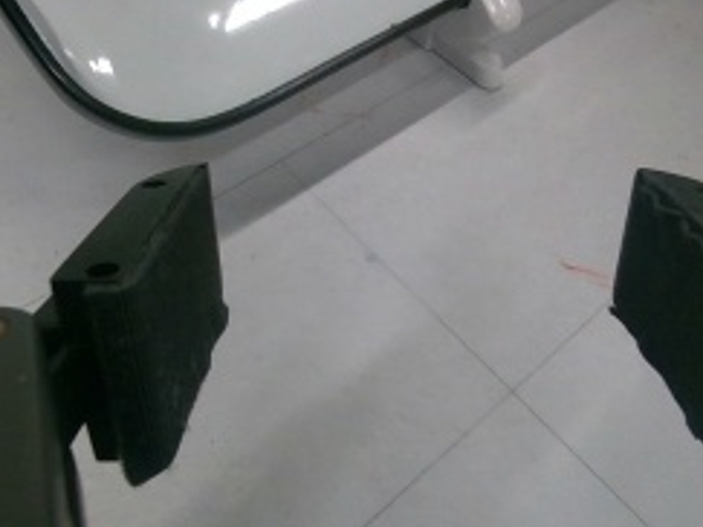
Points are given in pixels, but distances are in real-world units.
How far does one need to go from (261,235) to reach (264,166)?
25 millimetres

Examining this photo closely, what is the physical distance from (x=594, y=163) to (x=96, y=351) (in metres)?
0.159

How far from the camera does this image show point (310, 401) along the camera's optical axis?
0.483ft

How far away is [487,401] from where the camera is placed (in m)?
0.148

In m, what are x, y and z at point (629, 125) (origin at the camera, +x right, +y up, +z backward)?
(0.090, 0.045, -0.200)

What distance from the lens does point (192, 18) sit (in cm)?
15.0

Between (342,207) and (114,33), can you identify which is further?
(342,207)

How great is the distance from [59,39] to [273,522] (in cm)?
11.3

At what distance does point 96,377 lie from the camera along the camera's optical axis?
0.083 metres

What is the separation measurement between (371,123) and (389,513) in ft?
0.381

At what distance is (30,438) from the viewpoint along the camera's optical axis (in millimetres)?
62

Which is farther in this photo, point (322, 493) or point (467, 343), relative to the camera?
point (467, 343)

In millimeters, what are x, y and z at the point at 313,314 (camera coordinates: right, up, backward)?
(-9, -13, -160)

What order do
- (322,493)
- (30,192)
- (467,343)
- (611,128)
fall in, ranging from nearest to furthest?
(322,493)
(467,343)
(30,192)
(611,128)

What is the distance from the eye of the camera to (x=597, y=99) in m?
0.206

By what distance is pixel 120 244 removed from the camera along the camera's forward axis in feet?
0.279

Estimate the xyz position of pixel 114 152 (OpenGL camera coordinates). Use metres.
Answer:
(-0.069, 0.033, -0.187)

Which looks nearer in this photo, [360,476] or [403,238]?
[360,476]

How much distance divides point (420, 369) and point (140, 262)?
0.087m

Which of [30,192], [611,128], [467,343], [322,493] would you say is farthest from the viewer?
[611,128]

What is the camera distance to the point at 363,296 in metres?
0.163

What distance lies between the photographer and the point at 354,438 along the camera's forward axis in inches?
5.60

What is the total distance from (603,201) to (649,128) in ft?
0.124
